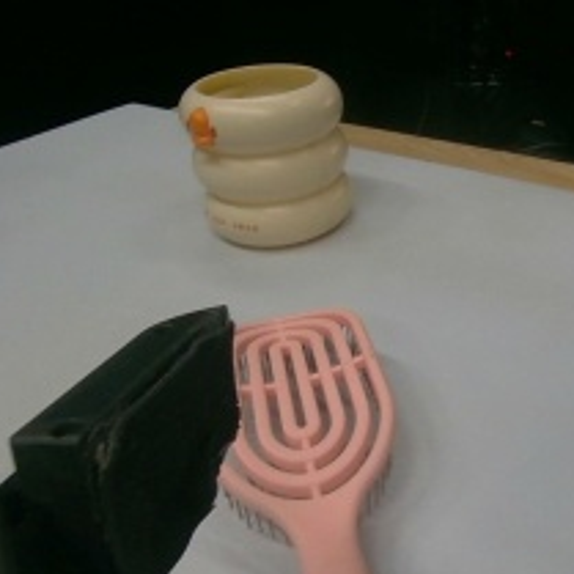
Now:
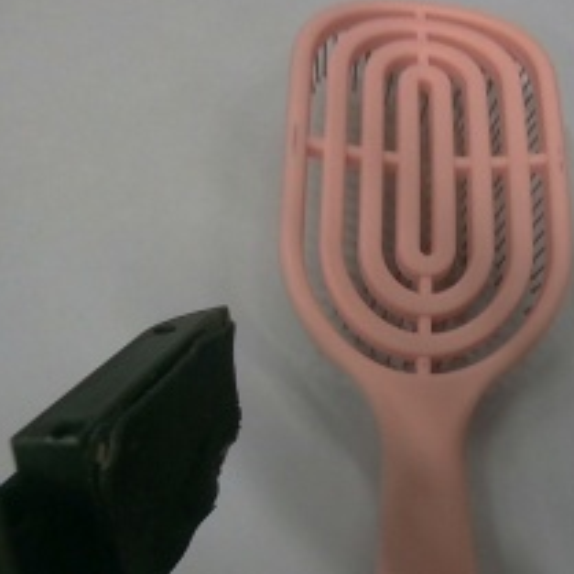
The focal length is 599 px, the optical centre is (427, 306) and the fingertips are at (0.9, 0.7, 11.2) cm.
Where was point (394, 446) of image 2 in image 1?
[306, 543]
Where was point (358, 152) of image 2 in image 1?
[248, 388]
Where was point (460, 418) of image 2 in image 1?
[351, 515]
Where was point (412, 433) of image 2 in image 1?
[318, 532]
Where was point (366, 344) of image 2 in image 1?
[275, 491]
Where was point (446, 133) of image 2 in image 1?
[302, 365]
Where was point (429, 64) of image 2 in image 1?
[287, 339]
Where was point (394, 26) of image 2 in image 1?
[262, 330]
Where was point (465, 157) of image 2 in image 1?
[315, 373]
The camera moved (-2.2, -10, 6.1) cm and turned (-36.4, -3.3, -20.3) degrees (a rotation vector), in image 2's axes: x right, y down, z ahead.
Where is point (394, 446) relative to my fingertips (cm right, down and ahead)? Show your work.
Same point in image 1: (306, 543)
Lens distortion: small
Without the rotation = (306, 543) rotated by (36.4, 3.3, 20.3) degrees = (339, 106)
Disparity in y = 106 - 446 = -340 px
Pixels from centre = 106 - 306 = -200 px
Depth = (focal length * move down - pixels from centre * move ahead) / disparity = (599 * (-10) - (-200) * 6.1) / (-340) = (-5990 - (-1220)) / (-340) = -4770 / (-340) = 14.0 cm
Right of the camera = (x - centre x) * depth / focal length = (394 - 427) * 14.0 / 599 = -0.8 cm
Down from the camera = (y - centre y) * depth / focal length = (446 - 306) * 14.0 / 599 = 3.3 cm
From the fingertips = (right, down, depth) - fingertips = (-0.8, 3.3, 14.0) - (0.9, 0.7, 11.2) = (-1.7, 2.6, 2.8) cm
Between the fingers? no
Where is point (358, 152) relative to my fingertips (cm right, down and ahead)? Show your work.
Same point in image 1: (248, 388)
Lens distortion: small
Without the rotation = (248, 388) rotated by (36.4, 3.3, 20.3) degrees = (315, -87)
Disparity in y = -87 - 152 = -239 px
Pixels from centre = -87 - 306 = -393 px
Depth = (focal length * move down - pixels from centre * move ahead) / disparity = (599 * (-10) - (-393) * 6.1) / (-239) = (-5990 - (-2397.3)) / (-239) = -3592.7 / (-239) = 15.0 cm
Right of the camera = (x - centre x) * depth / focal length = (358 - 427) * 15.0 / 599 = -1.7 cm
Down from the camera = (y - centre y) * depth / focal length = (152 - 306) * 15.0 / 599 = -3.9 cm
From the fingertips = (right, down, depth) - fingertips = (-1.7, -3.9, 15.0) - (0.9, 0.7, 11.2) = (-2.6, -4.6, 3.8) cm
Between the fingers? no
